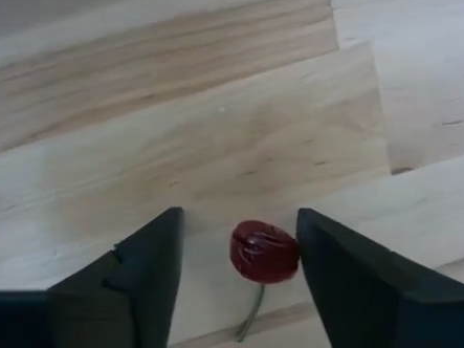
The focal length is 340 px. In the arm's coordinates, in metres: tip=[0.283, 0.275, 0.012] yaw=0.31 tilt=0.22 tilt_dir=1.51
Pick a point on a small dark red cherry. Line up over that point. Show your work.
Small dark red cherry: at (265, 253)
Where the gripper would land: (241, 221)
Error right in the image ≈ 0.005 m
Error up in the image ≈ -0.005 m
Image right, in the arm's axes = (cos(yaw), sin(yaw)) = (cos(0.31), sin(0.31)) = (0.952, 0.305)
Image up, in the arm's axes = (-sin(yaw), cos(yaw)) = (-0.305, 0.952)
Move = error right × image right + error up × image up = 0.005 × (0.952, 0.305) + (-0.005) × (-0.305, 0.952) = (0.006, -0.003) m
Goal = tip + move = (0.283, 0.275) + (0.006, -0.003) = (0.289, 0.272) m
Length of the move = √(0.006² + (-0.003)²) = 0.007 m
Lined up already (within 0.02 m)? 0.007 < 0.02, so yes
